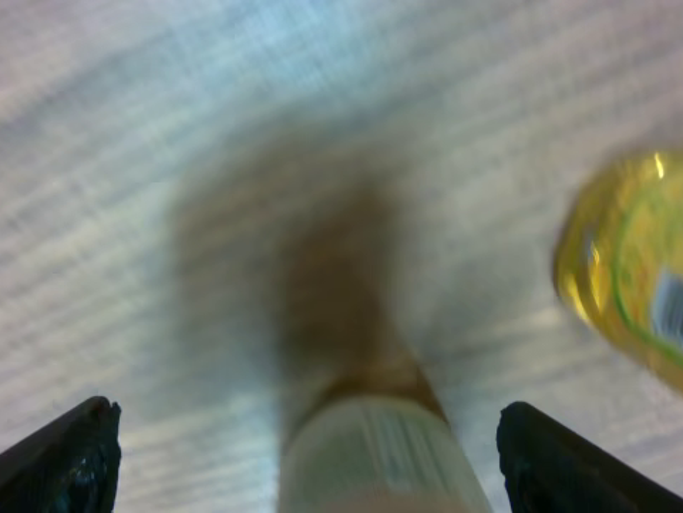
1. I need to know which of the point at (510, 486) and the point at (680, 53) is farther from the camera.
The point at (680, 53).
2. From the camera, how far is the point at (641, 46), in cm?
Approx. 14.3 centimeters.
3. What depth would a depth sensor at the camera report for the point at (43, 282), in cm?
Approx. 14.7 centimeters.
